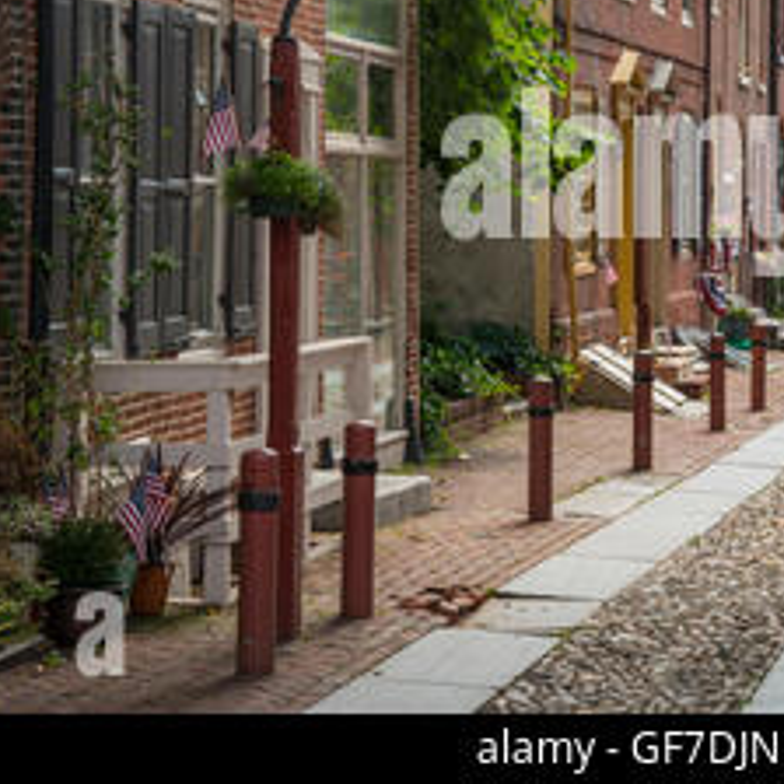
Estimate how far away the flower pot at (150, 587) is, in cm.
847.7
